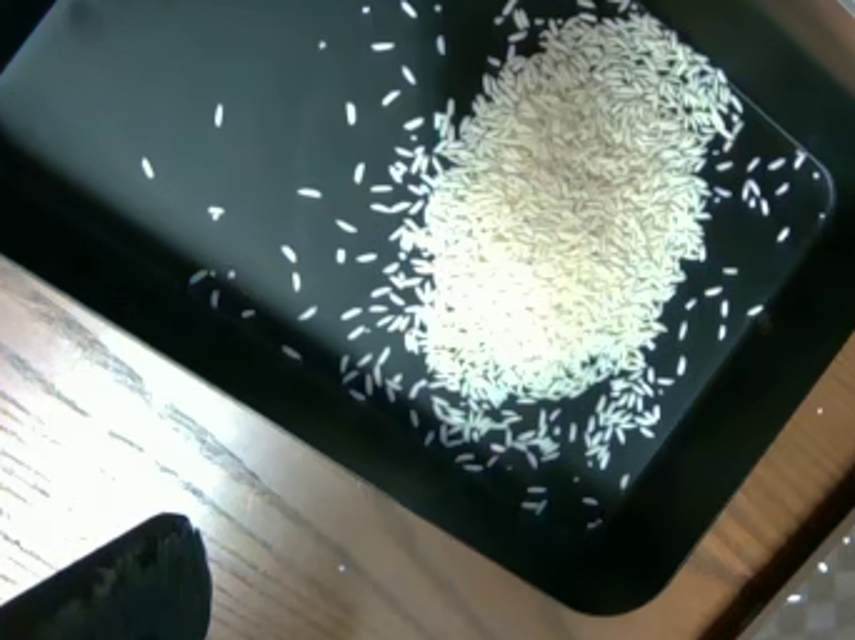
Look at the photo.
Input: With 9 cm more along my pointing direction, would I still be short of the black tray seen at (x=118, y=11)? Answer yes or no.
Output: yes
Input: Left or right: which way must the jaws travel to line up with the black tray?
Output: left
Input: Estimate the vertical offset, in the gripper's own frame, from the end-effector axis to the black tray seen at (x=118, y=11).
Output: up 3.4 cm
